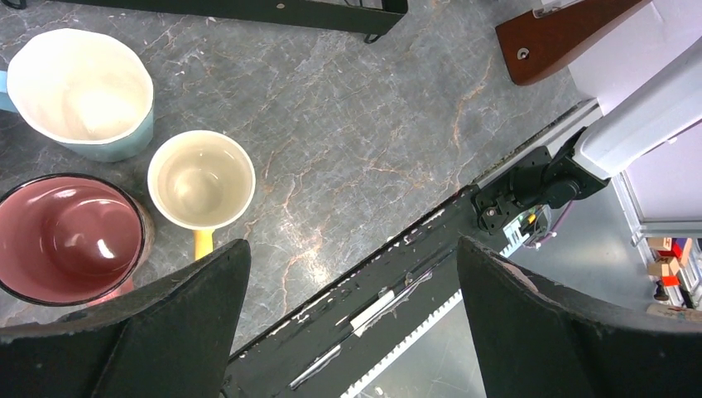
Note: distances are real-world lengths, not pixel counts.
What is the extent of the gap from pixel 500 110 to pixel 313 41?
0.329 metres

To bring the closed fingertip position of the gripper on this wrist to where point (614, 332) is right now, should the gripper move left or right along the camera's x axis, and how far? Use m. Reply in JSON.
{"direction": "right", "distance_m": 0.044}

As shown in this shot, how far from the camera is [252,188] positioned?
29.9 cm

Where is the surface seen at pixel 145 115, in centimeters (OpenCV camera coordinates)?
(-15.5, -6.2, 26.0)

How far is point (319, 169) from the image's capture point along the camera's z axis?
0.439m

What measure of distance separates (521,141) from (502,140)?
0.044 meters

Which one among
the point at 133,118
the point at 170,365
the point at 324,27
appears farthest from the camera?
the point at 324,27

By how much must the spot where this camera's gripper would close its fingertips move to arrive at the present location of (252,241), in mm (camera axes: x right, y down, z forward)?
(-113, 27, 249)

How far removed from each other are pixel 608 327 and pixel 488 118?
56.3 centimetres

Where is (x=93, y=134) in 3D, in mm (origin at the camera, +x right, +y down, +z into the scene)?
(-248, -62, 333)

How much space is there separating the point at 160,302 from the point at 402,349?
0.435m

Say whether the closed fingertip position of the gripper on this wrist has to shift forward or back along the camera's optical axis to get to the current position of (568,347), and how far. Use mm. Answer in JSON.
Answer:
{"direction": "back", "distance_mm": 79}

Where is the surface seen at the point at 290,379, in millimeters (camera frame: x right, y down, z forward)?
(-75, 201, 401)

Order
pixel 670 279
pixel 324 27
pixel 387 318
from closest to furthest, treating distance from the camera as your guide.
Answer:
pixel 324 27 → pixel 387 318 → pixel 670 279

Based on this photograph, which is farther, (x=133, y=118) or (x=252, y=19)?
(x=252, y=19)

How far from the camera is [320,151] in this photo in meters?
0.443

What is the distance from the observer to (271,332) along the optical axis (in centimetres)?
39.9

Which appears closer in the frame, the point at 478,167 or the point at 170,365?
the point at 170,365

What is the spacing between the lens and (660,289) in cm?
75.7

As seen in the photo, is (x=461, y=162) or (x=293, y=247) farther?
(x=461, y=162)

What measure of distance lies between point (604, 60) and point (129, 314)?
832 mm

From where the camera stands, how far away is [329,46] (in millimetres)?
459

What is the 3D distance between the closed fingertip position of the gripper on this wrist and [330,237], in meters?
0.293

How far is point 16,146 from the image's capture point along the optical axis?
0.313 m

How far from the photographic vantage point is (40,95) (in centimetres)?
24.4

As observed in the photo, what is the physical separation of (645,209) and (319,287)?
0.722 metres

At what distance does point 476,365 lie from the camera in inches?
20.46
